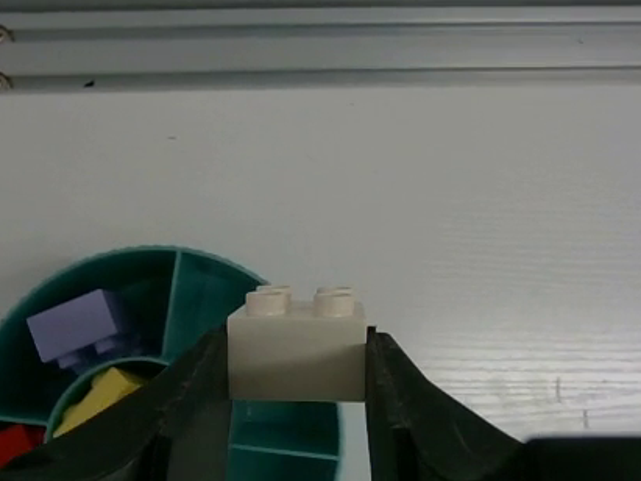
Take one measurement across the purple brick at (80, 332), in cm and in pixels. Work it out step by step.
Physical span ≈ 2.1 cm
Endpoints: (68, 301), (88, 350)
Apparent span = √((88 − 68)² + (350 − 301)²) = 53 px
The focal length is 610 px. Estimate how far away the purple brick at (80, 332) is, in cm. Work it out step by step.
Distance from the camera = focal length × physical span / apparent span = 610 × 2.1 / 53 = 24.2 cm
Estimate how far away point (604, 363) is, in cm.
33.9
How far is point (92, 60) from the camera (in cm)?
36.7
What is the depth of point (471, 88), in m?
0.358
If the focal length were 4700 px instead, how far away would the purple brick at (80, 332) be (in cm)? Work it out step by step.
Distance from the camera = focal length × physical span / apparent span = 4700 × 2.1 / 53 = 186.2 cm
